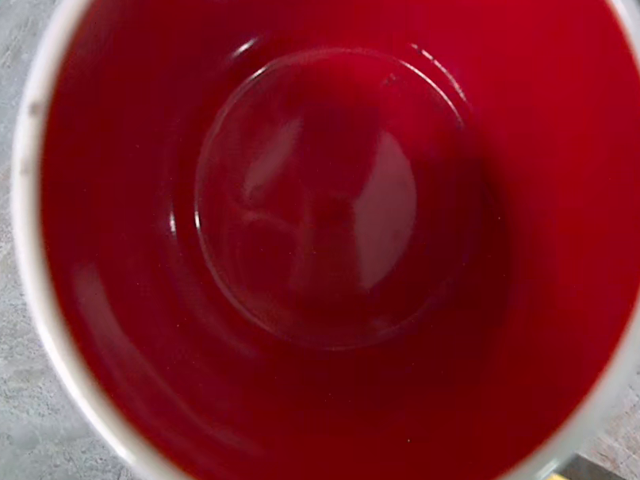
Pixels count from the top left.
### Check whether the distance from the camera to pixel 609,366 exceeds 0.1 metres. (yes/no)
no

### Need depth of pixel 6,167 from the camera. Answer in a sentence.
Pixel 6,167 sits about 0.411 metres away.

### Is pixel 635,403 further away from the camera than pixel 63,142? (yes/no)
yes

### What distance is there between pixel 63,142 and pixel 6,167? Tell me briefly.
About 0.395 metres, straight-line.

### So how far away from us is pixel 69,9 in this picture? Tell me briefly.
Depth: 0.066 metres.

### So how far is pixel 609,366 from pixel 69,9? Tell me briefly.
Best guess: 0.077 metres.

